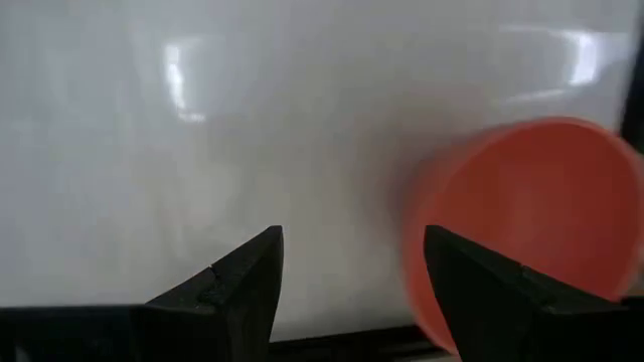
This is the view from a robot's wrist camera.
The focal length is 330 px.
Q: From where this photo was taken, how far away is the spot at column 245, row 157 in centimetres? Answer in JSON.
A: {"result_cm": 23}
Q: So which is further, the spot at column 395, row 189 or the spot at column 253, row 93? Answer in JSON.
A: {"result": "spot at column 395, row 189"}
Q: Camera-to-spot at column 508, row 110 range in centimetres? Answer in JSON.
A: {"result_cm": 26}
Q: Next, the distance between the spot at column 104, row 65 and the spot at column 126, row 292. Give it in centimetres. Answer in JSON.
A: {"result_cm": 15}
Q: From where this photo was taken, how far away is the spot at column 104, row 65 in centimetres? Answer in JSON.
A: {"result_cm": 20}
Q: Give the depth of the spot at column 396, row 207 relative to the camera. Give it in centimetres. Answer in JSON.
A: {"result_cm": 26}
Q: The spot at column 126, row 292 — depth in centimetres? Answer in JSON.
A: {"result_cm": 23}
